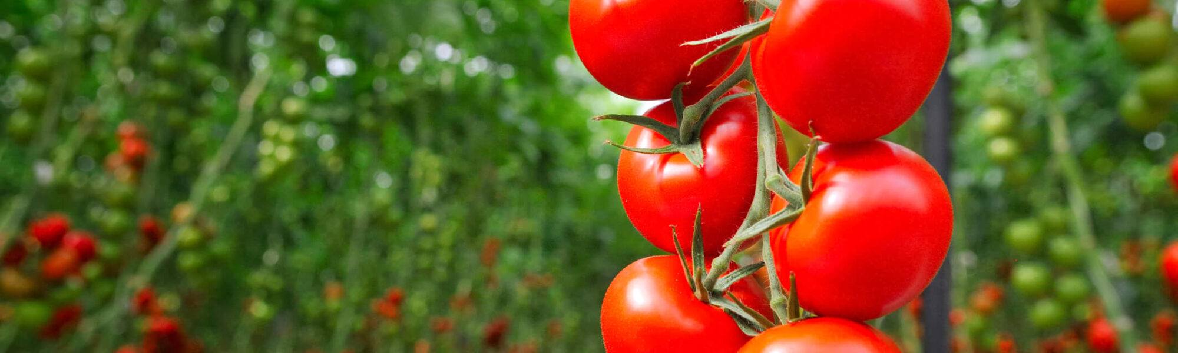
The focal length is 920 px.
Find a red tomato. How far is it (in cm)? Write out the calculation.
Location: (866, 229)
Edge pixels: (811, 309), (915, 154)
Apparent span = √((915 - 811)² + (309 - 154)²) = 187 px
Actual span ≈ 6.3 cm
Depth = focal length × actual span / apparent span = 920 × 6.3 / 187 = 31.0 cm
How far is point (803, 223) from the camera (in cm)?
31.5
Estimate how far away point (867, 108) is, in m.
0.307
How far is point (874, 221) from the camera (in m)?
0.310
